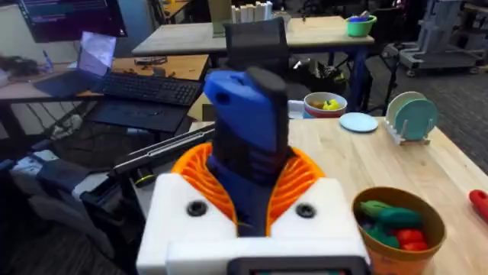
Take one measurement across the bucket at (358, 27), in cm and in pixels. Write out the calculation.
Real size: about 18.6 cm
Edge pixels: (347, 28), (372, 25)
Size in pixels = sqrt((372 - 347)^2 + (28 - 25)^2) = 25 px
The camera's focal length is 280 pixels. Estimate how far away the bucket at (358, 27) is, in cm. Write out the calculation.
Distance from the camera = focal length * real size / size in pixels = 280 * 18.6 / 25 = 208.3 cm
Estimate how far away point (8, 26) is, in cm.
201.5
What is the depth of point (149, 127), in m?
0.964
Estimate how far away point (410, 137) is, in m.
0.784
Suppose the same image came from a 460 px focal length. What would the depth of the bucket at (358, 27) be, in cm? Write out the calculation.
Distance from the camera = focal length * real size / size in pixels = 460 * 18.6 / 25 = 342.2 cm
